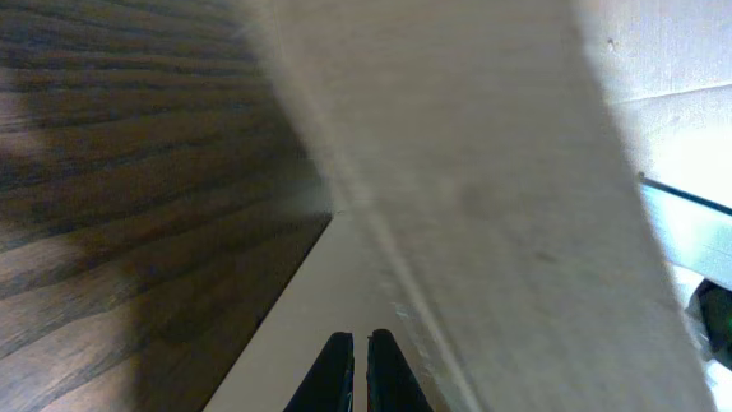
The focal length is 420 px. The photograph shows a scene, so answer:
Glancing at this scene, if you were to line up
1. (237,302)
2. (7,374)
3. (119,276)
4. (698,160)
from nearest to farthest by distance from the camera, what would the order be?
(7,374)
(119,276)
(237,302)
(698,160)

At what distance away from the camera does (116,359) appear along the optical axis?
110mm

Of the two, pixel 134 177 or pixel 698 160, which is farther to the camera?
pixel 698 160

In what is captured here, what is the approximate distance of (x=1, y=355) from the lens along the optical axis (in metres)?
0.084

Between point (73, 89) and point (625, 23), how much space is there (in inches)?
36.30

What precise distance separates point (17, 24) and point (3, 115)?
23mm

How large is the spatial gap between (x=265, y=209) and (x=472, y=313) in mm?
118

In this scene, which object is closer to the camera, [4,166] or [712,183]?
[4,166]

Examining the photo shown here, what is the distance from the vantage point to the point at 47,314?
9.4 centimetres

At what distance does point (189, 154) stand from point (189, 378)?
0.077 m

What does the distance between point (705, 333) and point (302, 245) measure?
38.5 cm

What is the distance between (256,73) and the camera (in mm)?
207

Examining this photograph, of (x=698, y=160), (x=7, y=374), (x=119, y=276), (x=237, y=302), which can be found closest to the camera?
(x=7, y=374)

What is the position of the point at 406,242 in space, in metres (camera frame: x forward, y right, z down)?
(0.110, 0.010, 0.010)

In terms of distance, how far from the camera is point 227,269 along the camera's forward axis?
163mm

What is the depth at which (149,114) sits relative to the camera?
133 millimetres

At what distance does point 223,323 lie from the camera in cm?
15.6

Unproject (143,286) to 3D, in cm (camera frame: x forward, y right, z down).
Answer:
(12.2, -6.6, 2.4)

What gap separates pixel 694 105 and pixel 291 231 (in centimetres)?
89.9

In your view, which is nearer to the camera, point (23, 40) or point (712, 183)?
point (23, 40)

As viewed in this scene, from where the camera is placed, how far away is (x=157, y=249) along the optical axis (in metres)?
0.129

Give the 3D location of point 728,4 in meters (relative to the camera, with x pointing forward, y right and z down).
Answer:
(0.733, 0.636, -0.354)

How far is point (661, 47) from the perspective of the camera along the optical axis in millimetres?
772
